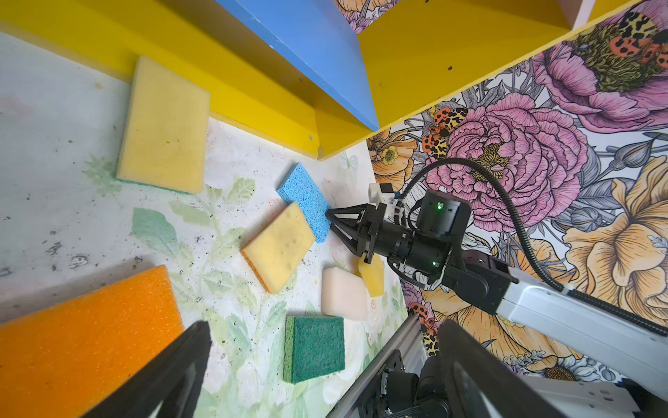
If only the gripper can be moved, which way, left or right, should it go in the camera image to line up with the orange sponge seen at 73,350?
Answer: left
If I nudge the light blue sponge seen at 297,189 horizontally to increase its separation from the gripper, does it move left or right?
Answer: left
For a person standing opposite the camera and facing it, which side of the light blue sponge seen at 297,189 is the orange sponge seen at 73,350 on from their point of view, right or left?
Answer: right
